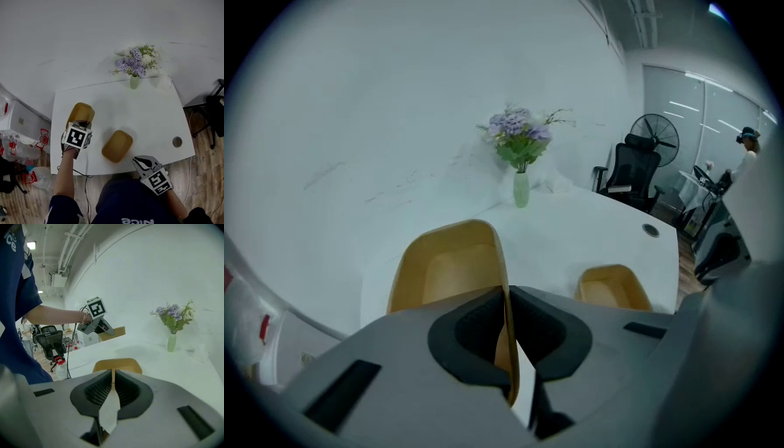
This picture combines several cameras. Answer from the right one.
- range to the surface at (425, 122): 10.4 in
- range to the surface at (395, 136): 9.2 in
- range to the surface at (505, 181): 20.2 in
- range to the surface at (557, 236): 14.2 in
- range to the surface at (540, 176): 25.0 in
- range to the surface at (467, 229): 6.4 in
